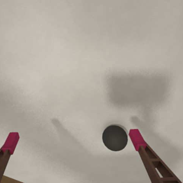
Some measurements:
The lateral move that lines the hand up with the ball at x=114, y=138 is 5.0 cm to the right.
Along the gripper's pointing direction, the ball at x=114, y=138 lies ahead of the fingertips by 3.1 cm.
